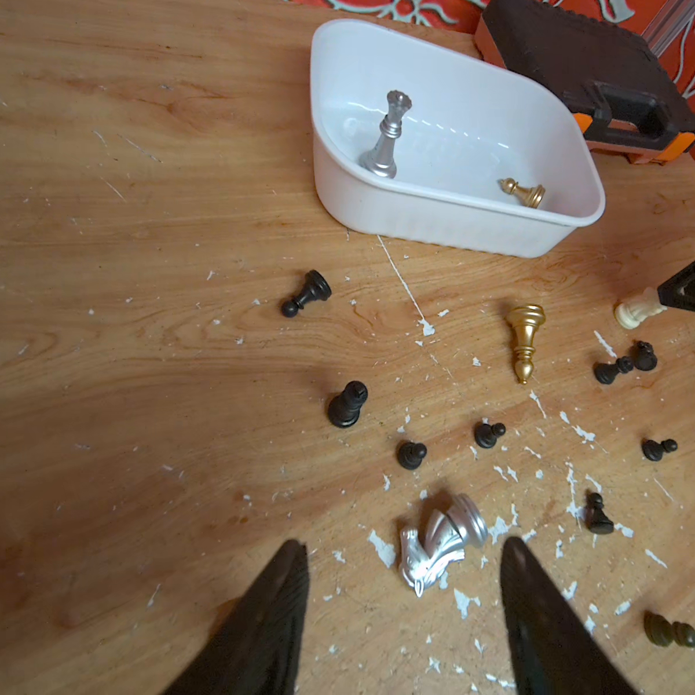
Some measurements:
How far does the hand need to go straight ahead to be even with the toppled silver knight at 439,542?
roughly 8.1 centimetres
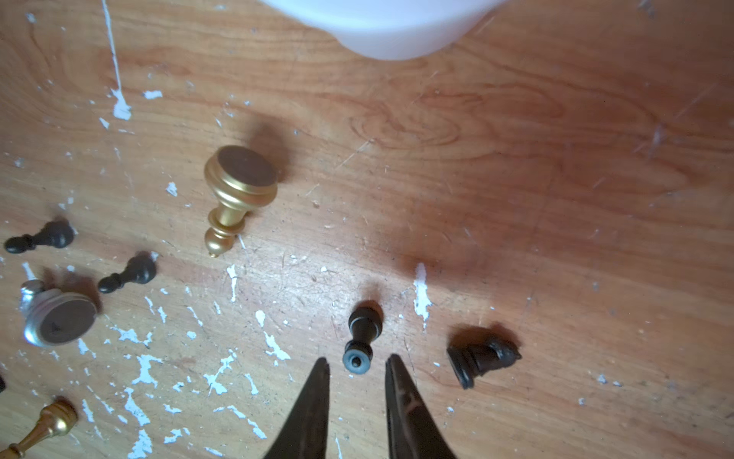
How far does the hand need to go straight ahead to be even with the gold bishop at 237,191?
roughly 3.4 centimetres
